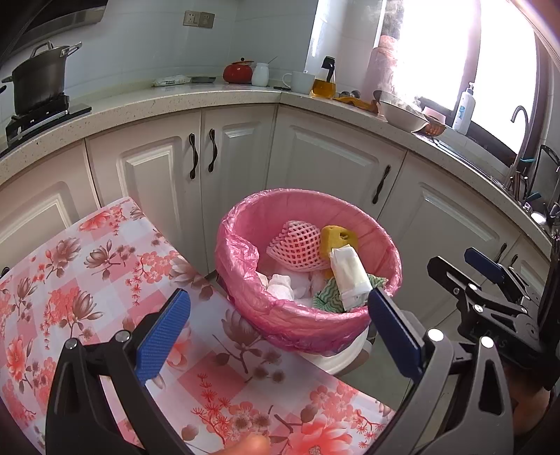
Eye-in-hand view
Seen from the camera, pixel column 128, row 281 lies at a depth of 248 mm.
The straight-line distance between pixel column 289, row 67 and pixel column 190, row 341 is 1009 mm.
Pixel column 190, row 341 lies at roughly 213 mm from the camera.
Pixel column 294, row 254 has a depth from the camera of 351 mm.
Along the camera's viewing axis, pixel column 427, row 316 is 629 mm out.
